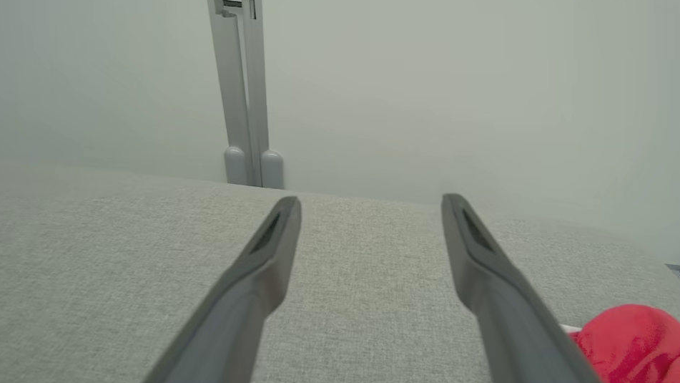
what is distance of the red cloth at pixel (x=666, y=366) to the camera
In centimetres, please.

18.7 cm.

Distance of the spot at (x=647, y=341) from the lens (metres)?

0.202 m.

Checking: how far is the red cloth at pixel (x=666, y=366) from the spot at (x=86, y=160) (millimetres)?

878 mm.

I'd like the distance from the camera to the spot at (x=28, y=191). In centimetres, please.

33.9 cm.

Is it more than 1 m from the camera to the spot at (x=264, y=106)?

Nope.

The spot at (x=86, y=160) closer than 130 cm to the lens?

Yep.

